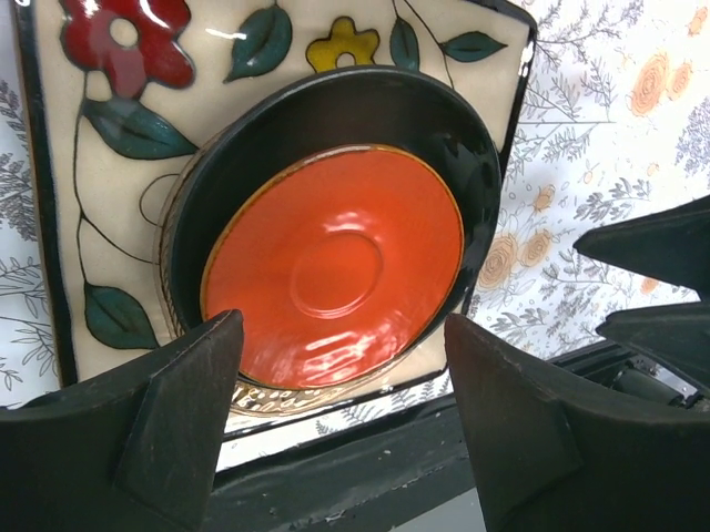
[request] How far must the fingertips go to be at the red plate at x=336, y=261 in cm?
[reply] 4.1 centimetres
